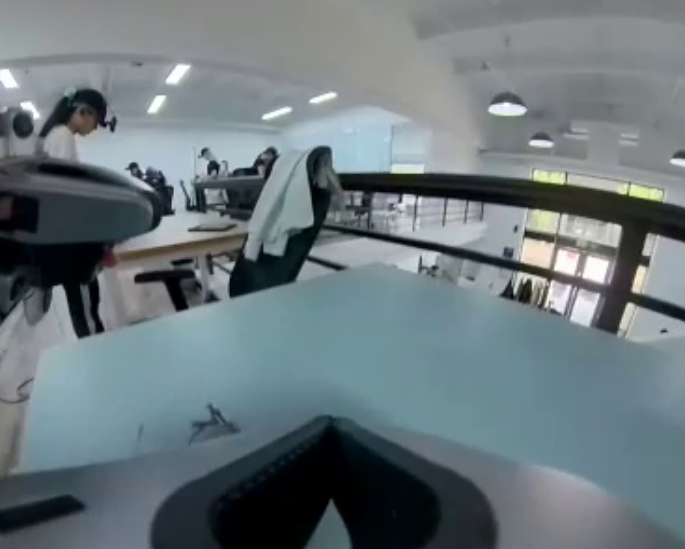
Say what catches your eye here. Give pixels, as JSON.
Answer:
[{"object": "glasses", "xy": [208, 419]}]

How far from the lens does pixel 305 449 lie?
0.304 ft

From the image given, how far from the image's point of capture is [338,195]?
107.1 centimetres

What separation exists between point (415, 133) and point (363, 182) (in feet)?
16.765

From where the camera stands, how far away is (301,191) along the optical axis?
2.898 ft

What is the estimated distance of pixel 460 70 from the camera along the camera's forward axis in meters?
4.624

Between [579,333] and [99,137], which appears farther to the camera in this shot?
[99,137]

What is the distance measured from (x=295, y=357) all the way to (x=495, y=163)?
7.587 m

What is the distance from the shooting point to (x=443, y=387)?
324 millimetres

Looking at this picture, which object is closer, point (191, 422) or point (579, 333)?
point (191, 422)

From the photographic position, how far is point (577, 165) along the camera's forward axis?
5.164 metres

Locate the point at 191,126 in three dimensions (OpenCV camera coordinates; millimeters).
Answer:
(-3209, -3192, 5213)

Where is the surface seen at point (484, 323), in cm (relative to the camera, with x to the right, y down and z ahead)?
(26.4, 9.1, 48.8)

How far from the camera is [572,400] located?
283 millimetres

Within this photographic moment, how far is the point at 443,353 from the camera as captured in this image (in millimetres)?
394

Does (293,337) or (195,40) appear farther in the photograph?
(195,40)

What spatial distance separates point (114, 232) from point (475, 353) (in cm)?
44.4

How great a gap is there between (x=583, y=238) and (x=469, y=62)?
13.757 ft
